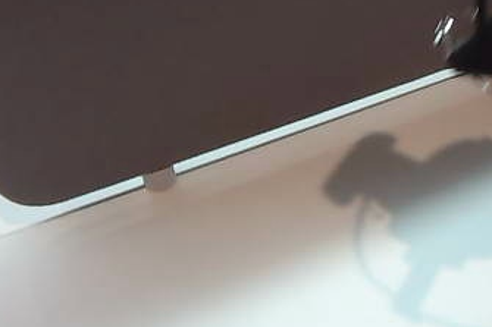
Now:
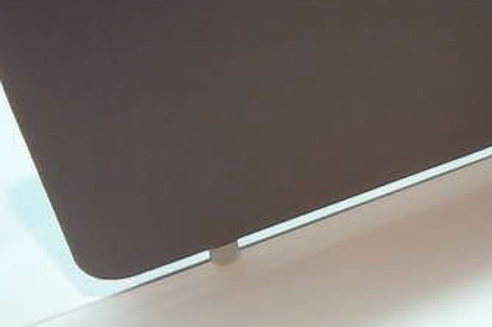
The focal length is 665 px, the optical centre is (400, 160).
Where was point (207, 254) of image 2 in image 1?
[141, 180]
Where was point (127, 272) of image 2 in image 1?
[53, 197]
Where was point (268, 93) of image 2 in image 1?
[199, 7]
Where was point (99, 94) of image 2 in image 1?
[9, 2]
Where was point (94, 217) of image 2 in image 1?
[12, 139]
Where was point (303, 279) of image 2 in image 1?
[242, 206]
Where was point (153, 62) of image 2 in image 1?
out of view
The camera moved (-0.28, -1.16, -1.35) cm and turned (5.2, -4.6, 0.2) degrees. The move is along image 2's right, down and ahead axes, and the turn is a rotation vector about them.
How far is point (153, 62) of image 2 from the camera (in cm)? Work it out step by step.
Match in image 1: out of view, so can't triangulate
Depth by eye ~ 40.9 cm
